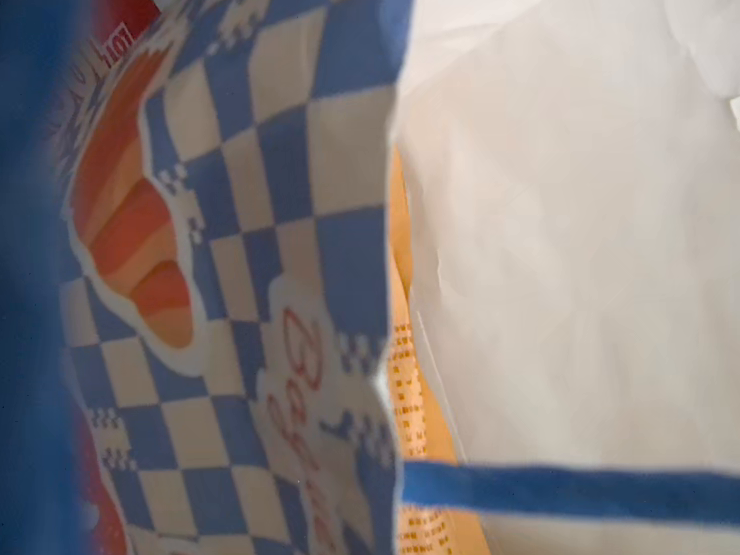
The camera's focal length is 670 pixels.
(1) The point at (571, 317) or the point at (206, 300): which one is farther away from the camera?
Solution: The point at (571, 317)
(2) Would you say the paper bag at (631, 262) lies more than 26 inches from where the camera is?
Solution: Nope
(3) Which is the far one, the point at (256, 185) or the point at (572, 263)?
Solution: The point at (572, 263)
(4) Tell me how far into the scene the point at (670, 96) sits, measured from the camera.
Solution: 9.7 inches
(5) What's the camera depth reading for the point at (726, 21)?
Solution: 8.7 inches
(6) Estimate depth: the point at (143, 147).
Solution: 4.4 inches
